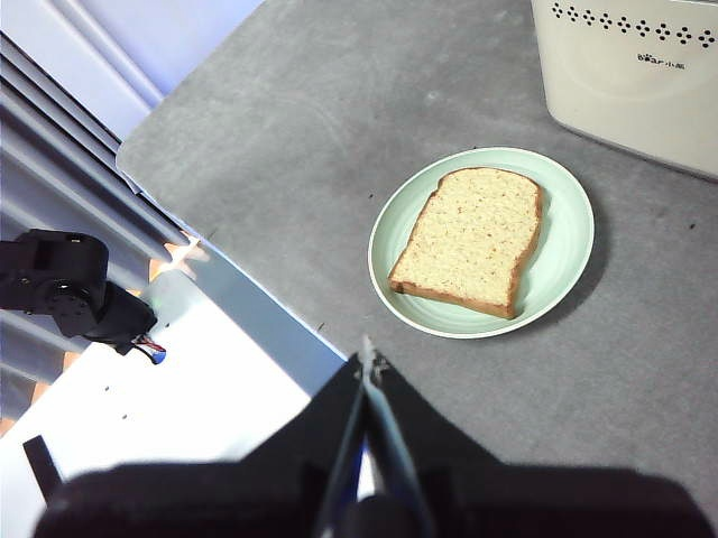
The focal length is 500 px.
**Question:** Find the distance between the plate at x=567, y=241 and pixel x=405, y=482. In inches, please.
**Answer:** Approximately 15.2in.

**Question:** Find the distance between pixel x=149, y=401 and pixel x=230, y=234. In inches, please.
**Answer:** Approximately 8.0in.

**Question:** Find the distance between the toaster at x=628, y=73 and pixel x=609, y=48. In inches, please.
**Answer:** Approximately 0.9in.

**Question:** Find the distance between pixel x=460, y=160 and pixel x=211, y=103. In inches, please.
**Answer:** Approximately 17.2in.

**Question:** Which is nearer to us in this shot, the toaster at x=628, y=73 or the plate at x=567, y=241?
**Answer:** The toaster.

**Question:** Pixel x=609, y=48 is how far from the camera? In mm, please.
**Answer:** Approximately 361mm.

